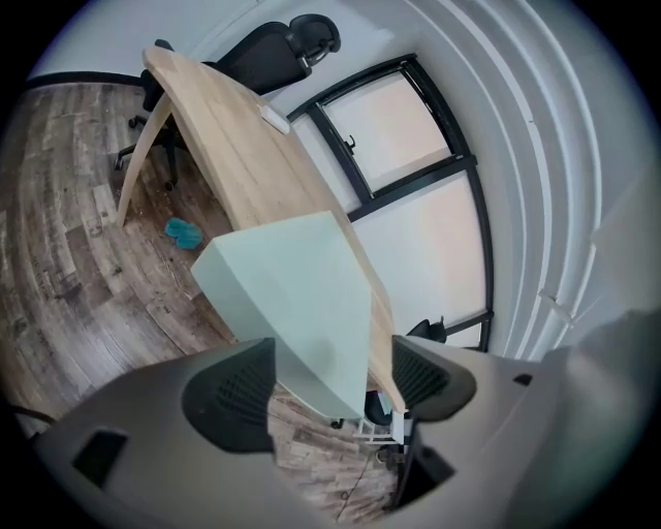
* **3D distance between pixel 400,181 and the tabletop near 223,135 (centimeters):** 106
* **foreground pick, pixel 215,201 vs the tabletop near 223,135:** tabletop near 223,135
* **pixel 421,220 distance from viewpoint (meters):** 1.06
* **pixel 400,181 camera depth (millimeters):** 942
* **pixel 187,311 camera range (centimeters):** 56
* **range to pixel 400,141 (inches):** 33
